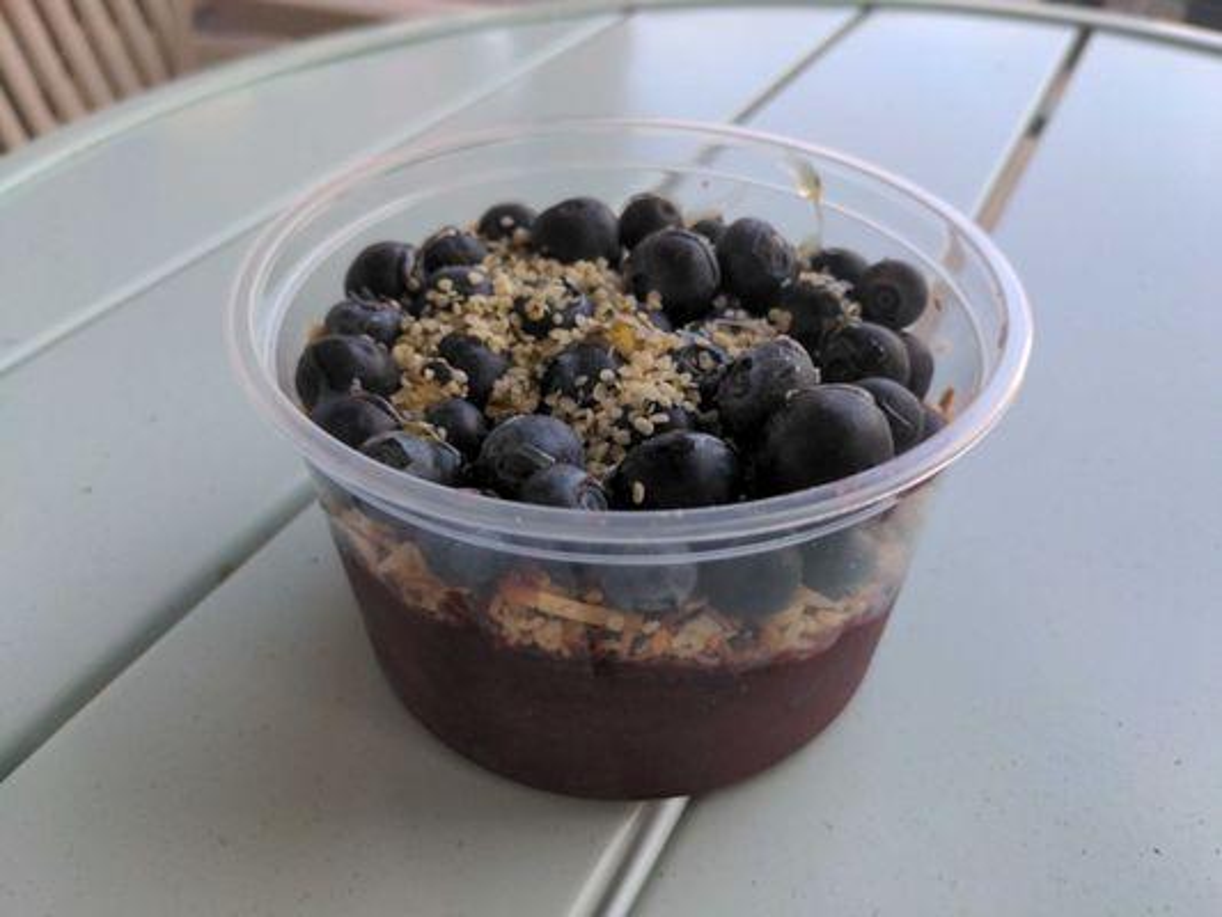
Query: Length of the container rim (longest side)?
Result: That's around 10.8 cm.
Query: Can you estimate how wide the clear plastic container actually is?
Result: 10.8 cm wide.
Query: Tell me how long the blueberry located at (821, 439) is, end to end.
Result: Looks like 2.0 cm.
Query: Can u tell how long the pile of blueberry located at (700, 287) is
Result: I make the pile of blueberry located at (700, 287) about 9.8 cm.
